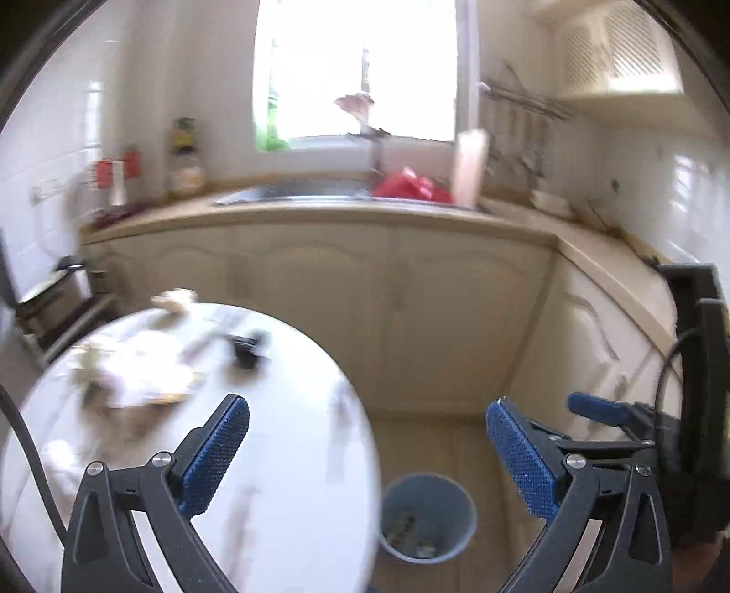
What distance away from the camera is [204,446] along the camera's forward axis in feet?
0.24

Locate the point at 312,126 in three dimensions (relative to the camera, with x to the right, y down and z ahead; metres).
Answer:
(-0.206, -0.752, 0.963)

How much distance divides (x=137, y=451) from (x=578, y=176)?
1.41 meters

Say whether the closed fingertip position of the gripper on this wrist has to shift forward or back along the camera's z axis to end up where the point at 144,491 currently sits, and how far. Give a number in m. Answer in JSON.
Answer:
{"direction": "back", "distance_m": 0.082}

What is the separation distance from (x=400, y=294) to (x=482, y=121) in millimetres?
812

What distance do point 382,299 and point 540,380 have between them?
1.451 ft

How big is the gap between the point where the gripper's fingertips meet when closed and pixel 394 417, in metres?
0.70

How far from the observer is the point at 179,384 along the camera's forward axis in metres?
0.21

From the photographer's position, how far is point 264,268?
57.7 cm

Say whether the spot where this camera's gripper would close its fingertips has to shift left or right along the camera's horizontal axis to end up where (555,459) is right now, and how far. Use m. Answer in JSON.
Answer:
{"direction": "right", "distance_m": 0.055}

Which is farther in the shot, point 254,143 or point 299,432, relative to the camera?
point 254,143

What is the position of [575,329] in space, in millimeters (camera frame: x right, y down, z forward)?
(424, 23, 482)

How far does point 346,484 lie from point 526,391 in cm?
70.4

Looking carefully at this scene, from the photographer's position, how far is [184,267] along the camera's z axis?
591 mm

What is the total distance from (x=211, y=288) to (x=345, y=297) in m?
0.32

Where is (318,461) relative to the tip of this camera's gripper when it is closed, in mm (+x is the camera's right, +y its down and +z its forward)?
(-29, 54, 34)

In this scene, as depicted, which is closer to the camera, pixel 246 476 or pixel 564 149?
pixel 246 476

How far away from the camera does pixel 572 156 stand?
2.679 feet

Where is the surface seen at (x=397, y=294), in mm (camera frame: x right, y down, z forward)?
(64, -46, 583)

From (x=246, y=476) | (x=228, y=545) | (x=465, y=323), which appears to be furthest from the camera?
(x=465, y=323)

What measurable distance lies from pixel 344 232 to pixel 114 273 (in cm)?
70.3

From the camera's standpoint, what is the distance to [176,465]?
63 mm

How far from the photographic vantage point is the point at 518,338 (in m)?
0.61

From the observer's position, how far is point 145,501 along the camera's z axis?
0.04 m

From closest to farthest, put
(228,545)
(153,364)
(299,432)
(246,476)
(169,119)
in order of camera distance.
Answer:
(228,545)
(246,476)
(299,432)
(153,364)
(169,119)

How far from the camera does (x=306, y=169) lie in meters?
0.99

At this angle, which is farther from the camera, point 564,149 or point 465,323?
point 564,149
